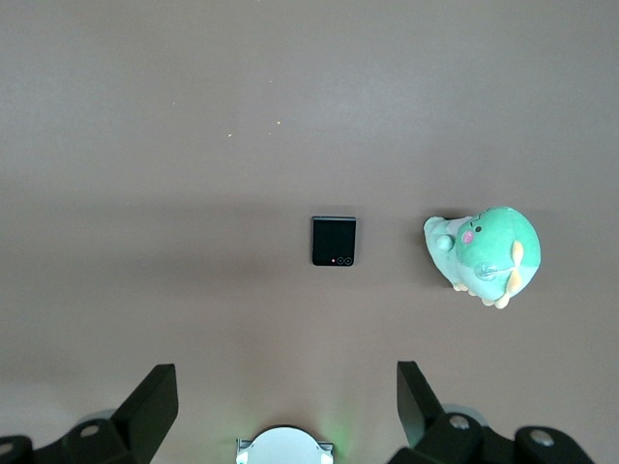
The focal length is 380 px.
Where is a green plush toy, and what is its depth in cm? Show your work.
Position in the image: (486, 251)
Edges: (478, 214), (493, 305)
Apparent size = √((493 − 478)² + (305 − 214)²) = 92 px
Actual size ≈ 12.3 cm
Distance from the camera = focal length × actual size / apparent size = 380 × 12.3 / 92 = 50.8 cm
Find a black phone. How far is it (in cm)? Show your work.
Position in the image: (332, 232)
Edges: (332, 265), (334, 216)
Apparent size = √((334 − 332)² + (265 − 216)²) = 49 px
Actual size ≈ 8.2 cm
Distance from the camera = focal length × actual size / apparent size = 380 × 8.2 / 49 = 63.6 cm
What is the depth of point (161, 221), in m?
0.63
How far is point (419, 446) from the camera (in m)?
0.09
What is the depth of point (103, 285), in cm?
65.3
